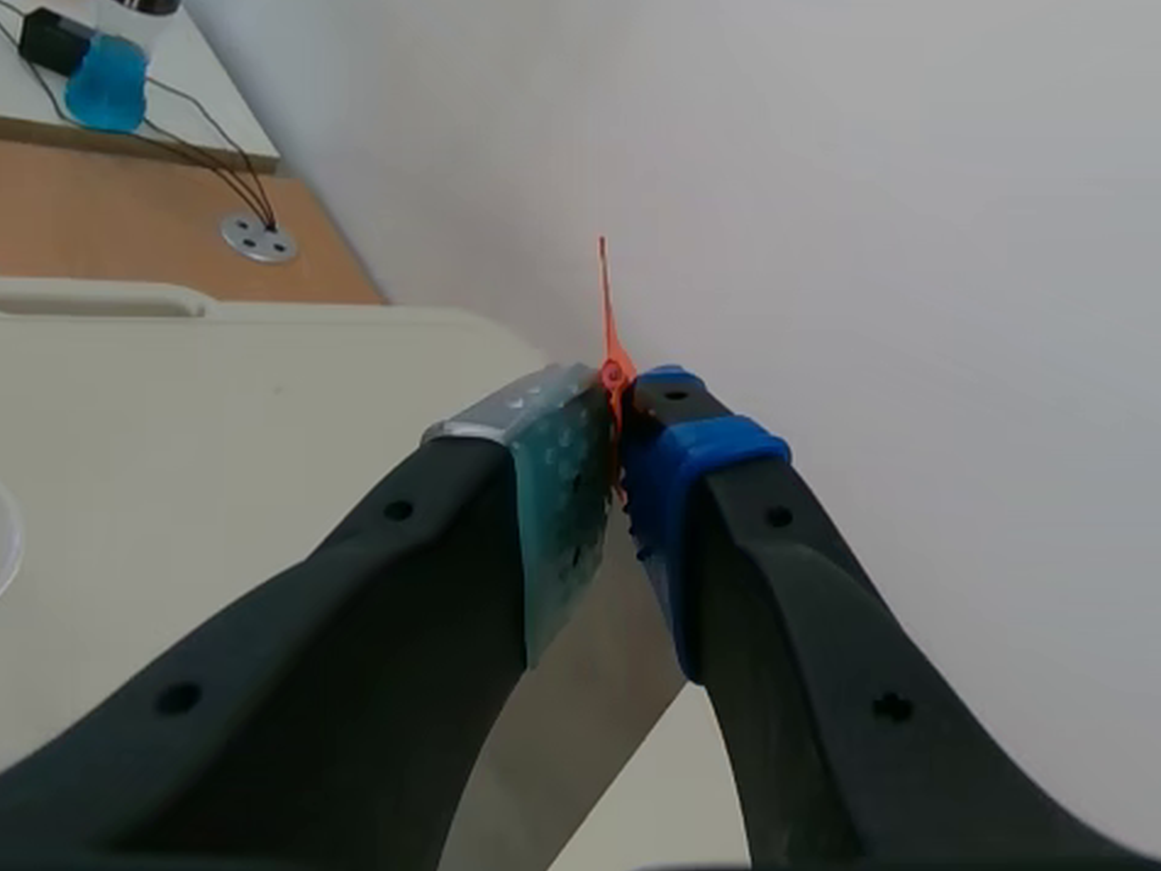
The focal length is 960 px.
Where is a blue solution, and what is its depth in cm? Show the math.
Pixel: (106, 89)
Endpoints: (104, 130), (109, 35)
Span in the image = sqrt((109 - 104)^2 + (130 - 35)^2) = 95 px
Real span: about 9.1 cm
Depth = focal length * real span / span in the image = 960 * 9.1 / 95 = 92.0 cm
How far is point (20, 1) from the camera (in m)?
1.013
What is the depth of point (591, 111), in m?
0.803
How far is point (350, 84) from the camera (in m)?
1.007
